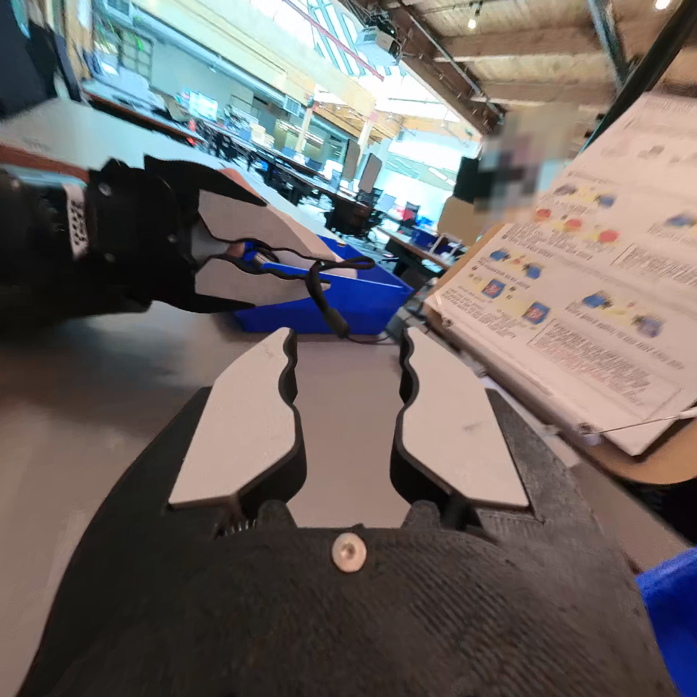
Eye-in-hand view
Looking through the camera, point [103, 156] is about 66.4 cm away.
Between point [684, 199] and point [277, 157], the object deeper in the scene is point [277, 157].
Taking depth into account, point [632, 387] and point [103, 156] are 103.6 cm apart.
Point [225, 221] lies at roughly 18.6 cm from the camera.
